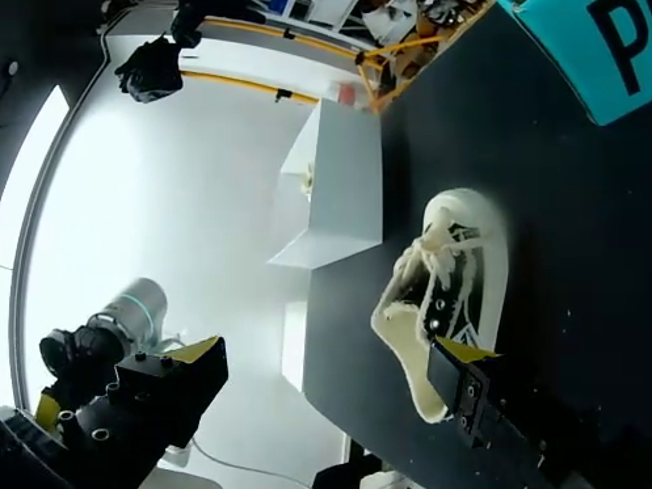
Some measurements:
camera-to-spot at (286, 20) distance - 163 cm.
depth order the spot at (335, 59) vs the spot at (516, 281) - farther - The spot at (335, 59).
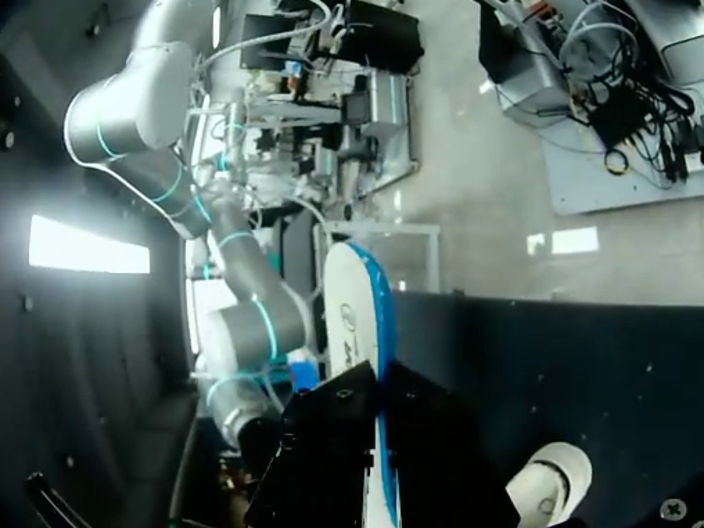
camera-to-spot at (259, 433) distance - 34 cm.
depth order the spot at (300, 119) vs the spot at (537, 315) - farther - The spot at (300, 119).
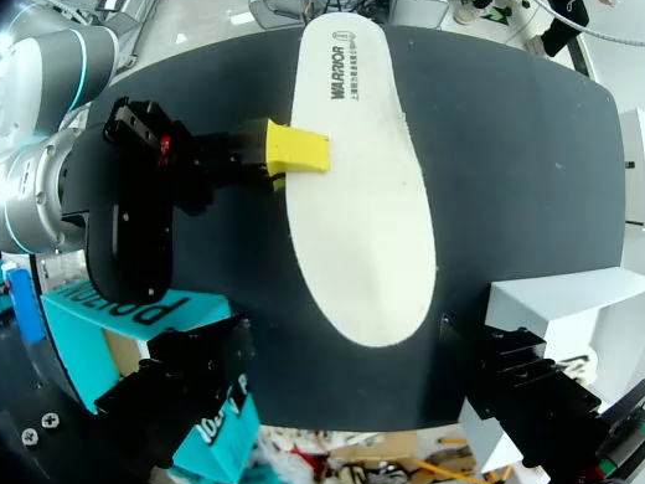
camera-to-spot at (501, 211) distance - 31 cm.
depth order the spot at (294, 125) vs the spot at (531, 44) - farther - The spot at (531, 44).
